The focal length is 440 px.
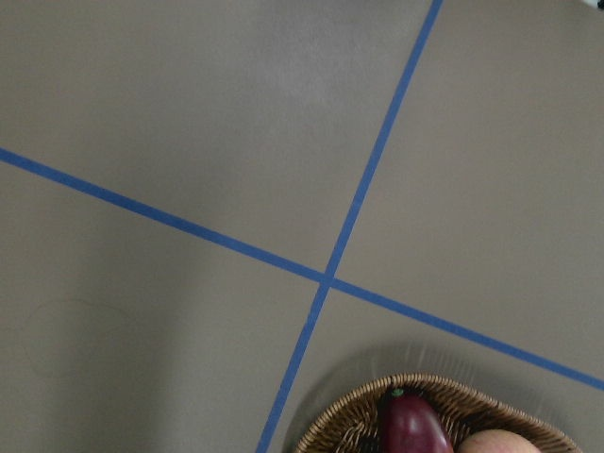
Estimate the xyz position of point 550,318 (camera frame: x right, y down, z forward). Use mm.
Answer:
(267, 101, 468)

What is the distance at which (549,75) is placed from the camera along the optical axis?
494 millimetres

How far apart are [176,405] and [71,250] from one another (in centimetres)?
16.7

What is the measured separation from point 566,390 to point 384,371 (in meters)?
0.207

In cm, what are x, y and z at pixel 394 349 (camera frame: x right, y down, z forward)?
(9.1, 12.4, 43.3)

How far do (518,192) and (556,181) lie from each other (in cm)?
5.0

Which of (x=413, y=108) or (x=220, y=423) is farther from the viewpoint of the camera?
(x=413, y=108)

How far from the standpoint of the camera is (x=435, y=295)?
1.461 feet

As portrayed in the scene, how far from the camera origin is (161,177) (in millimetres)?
406

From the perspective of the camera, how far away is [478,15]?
484mm

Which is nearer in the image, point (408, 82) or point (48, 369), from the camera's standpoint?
point (48, 369)

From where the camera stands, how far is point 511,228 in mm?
468

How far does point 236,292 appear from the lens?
0.409m

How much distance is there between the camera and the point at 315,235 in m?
0.428

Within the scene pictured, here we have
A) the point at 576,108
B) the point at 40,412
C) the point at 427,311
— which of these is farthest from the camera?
the point at 576,108

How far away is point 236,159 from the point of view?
1.378 feet

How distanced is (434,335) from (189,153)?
0.992 feet

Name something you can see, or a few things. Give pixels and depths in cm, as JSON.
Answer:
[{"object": "dark red fruit", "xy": [411, 425], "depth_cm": 38.3}]
